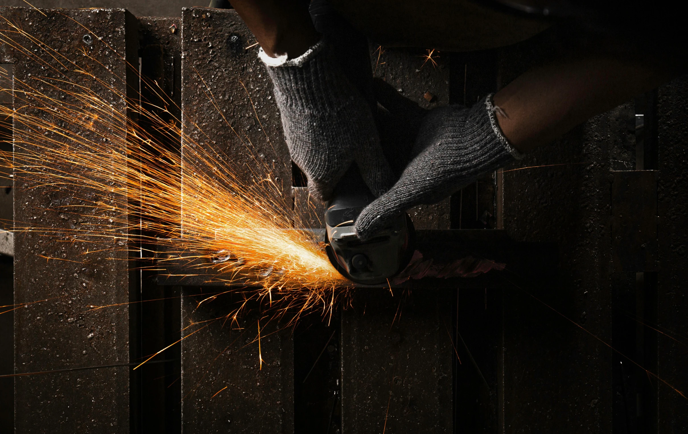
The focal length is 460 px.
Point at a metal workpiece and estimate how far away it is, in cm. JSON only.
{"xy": [419, 273], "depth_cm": 62.3}
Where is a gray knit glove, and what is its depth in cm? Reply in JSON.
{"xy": [442, 161], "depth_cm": 46.9}
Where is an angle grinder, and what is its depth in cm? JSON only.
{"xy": [371, 249], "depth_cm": 50.8}
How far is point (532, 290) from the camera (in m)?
0.670
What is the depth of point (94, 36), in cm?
67.7
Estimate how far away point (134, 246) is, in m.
0.688
